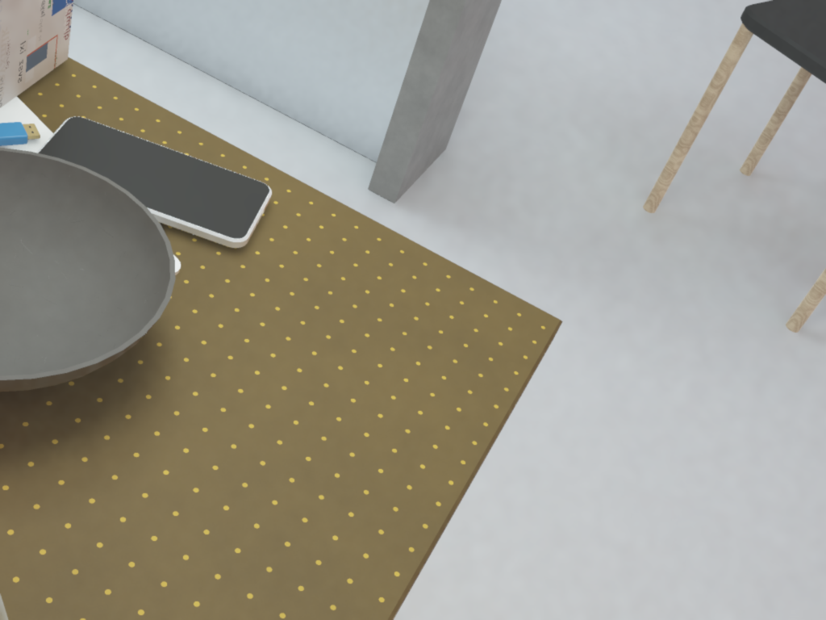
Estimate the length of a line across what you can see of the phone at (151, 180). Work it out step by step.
Real span: about 15.6 cm
Edges: (45, 142), (259, 219)
Apparent span = sqrt((259 - 45)^2 + (219 - 142)^2) = 227 px
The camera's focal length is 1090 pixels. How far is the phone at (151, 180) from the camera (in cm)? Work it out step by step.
Distance = focal length * real span / apparent span = 1090 * 15.6 / 227 = 74.9 cm
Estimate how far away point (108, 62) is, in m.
2.079
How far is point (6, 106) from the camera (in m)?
0.779
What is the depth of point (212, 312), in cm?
69.1
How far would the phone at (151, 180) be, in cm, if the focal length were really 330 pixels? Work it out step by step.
Distance = focal length * real span / apparent span = 330 * 15.6 / 227 = 22.7 cm
